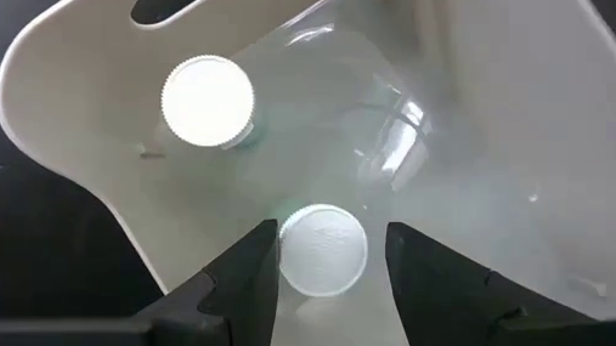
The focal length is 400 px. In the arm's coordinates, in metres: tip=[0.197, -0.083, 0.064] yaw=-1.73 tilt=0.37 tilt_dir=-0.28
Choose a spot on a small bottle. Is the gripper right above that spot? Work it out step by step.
Small bottle: pixel (323, 249)
Where the gripper would land: (335, 237)
Error right in the picture ≈ -0.005 m
Error up in the picture ≈ -0.001 m
Picture right, in the arm's axes = (cos(yaw), sin(yaw)) = (cos(-1.73), sin(-1.73)) = (-0.159, -0.987)
Picture up, in the arm's axes = (-sin(yaw), cos(yaw)) = (0.987, -0.159)
Move = error right · picture right + error up · picture up = -0.005 · (-0.159, -0.987) + (-0.001) · (0.987, -0.159) = (0.000, 0.005) m
New position = tip + move = (0.197, -0.083) + (0.000, 0.005) = (0.197, -0.078) m
Length of the move = √(0.000² + 0.005²) = 0.005 m
Lined up (within 0.02 m)? 0.005 < 0.02, so yes
